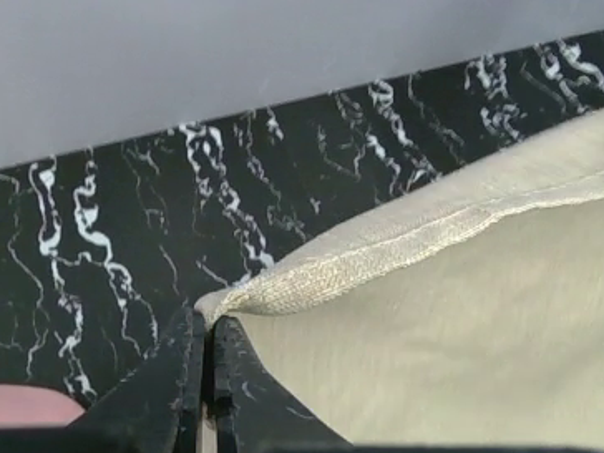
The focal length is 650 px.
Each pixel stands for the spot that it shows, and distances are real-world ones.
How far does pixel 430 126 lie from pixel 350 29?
146 millimetres

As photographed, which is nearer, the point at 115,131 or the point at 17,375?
the point at 17,375

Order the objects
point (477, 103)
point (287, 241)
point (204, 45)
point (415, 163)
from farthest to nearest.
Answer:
1. point (477, 103)
2. point (415, 163)
3. point (287, 241)
4. point (204, 45)

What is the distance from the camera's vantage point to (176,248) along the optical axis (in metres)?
0.606

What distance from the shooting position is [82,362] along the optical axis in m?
0.538

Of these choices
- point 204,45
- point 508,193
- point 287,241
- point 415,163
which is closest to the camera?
point 508,193

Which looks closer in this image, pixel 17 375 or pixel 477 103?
pixel 17 375

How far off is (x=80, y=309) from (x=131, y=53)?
231mm

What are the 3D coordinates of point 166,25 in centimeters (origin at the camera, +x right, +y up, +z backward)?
(-11.6, 17.2, -54.6)

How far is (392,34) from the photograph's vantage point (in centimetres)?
68.8

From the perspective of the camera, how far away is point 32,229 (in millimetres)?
589

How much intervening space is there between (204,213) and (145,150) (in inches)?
3.77

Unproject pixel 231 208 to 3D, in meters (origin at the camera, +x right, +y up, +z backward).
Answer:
(-0.070, 0.018, -0.638)

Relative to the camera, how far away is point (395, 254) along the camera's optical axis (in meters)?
0.160

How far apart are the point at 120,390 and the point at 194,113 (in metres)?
0.601

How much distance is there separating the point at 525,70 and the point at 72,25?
1.740ft

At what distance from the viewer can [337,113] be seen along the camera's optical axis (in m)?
0.717

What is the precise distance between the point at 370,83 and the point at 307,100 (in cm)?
7.9

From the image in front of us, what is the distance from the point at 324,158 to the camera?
2.249 ft

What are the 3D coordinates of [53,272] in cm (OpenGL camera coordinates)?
(-22.8, -4.3, -57.2)

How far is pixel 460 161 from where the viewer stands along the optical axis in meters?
0.712

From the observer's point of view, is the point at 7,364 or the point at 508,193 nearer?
the point at 508,193

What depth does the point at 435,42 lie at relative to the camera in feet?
2.401
